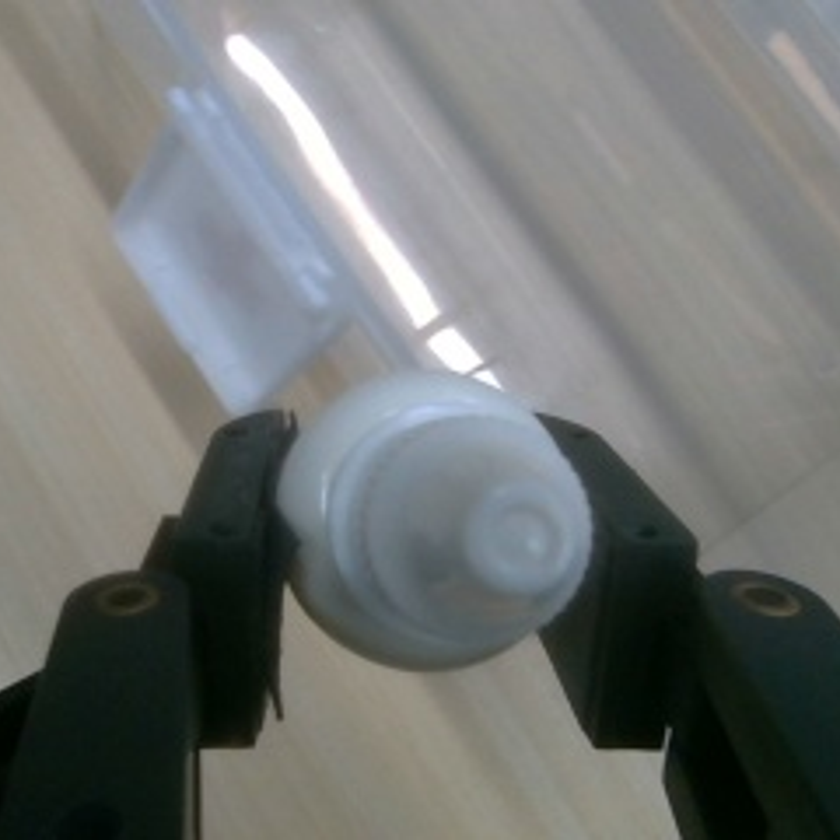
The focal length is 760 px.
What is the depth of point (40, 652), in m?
0.25
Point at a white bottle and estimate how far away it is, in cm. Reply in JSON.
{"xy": [435, 505], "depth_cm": 7.1}
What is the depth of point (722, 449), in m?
0.27
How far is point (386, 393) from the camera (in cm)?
8.6
